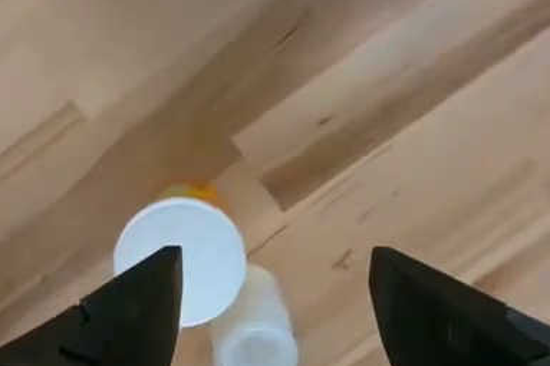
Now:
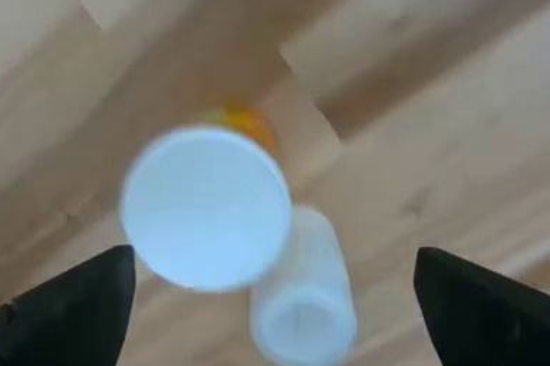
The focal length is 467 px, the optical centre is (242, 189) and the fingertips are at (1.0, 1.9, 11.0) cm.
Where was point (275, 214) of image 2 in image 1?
[235, 263]
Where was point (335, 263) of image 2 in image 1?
[280, 308]
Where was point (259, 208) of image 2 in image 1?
[223, 259]
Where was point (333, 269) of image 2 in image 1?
[279, 312]
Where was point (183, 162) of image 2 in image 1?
[165, 222]
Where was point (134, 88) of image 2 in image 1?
[111, 166]
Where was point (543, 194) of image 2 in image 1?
[438, 253]
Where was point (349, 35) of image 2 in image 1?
[286, 129]
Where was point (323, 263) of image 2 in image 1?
[271, 307]
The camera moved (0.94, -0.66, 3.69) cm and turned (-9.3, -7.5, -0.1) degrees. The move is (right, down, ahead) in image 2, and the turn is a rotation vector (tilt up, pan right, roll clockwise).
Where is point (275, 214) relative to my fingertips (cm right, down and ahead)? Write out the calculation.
Match in image 1: (235, 263)
Lens distortion: small
Without the rotation = (235, 263) rotated by (9.3, 7.5, 0.1) degrees = (296, 187)
Parallax in y = 187 - 214 = -27 px
Pixels from centre = 187 - 189 = -2 px
Depth = (focal length * move down - pixels from centre * move ahead) / parallax = (467 * (-0.66) - (-2) * 3.69) / (-27) = (-308.22 - (-7.38)) / (-27) = -300.84 / (-27) = 11.1 cm
Right of the camera = (x - centre x) * depth / focal length = (275 - 242) * 11.1 / 467 = 0.8 cm
Down from the camera = (y - centre y) * depth / focal length = (214 - 189) * 11.1 / 467 = 0.6 cm
Offset = (right, down, depth) - fingertips = (0.8, 0.6, 11.1) - (1.0, 1.9, 11.0) = (-0.2, -1.3, 0.1) cm
Would the fingertips close on that exact spot? maybe
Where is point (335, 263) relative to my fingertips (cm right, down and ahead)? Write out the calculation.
Match in image 1: (280, 308)
Lens distortion: small
Without the rotation = (280, 308) rotated by (9.3, 7.5, 0.1) degrees = (341, 231)
Parallax in y = 231 - 263 = -32 px
Pixels from centre = 231 - 189 = 42 px
Depth = (focal length * move down - pixels from centre * move ahead) / parallax = (467 * (-0.66) - 42 * 3.69) / (-32) = (-308.22 - 154.98) / (-32) = -463.2 / (-32) = 14.5 cm
Right of the camera = (x - centre x) * depth / focal length = (335 - 242) * 14.5 / 467 = 2.9 cm
Down from the camera = (y - centre y) * depth / focal length = (263 - 189) * 14.5 / 467 = 2.3 cm
Offset = (right, down, depth) - fingertips = (2.9, 2.3, 14.5) - (1.0, 1.9, 11.0) = (1.9, 0.4, 3.5) cm
Would the fingertips close on that exact spot? no
